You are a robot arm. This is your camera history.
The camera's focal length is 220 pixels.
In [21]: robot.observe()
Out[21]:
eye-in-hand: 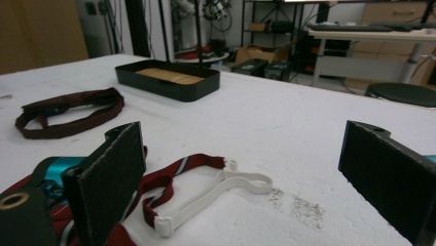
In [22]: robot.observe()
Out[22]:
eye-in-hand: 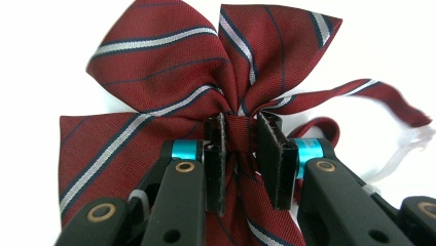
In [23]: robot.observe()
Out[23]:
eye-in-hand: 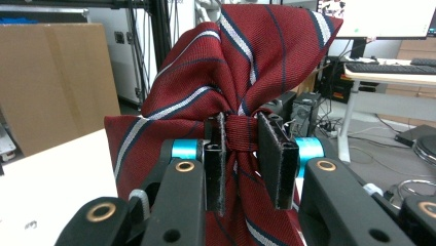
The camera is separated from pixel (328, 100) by 103.6 inches.
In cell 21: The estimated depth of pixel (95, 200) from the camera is 2.4 inches.
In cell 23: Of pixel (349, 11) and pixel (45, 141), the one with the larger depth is pixel (45, 141).
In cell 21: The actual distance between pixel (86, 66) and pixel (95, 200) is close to 24.1 inches.
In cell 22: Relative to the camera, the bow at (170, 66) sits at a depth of 4.6 inches.
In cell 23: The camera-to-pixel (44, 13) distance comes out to 65.5 inches.
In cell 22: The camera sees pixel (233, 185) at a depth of 4.5 inches.
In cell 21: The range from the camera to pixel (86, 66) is 22.4 inches.
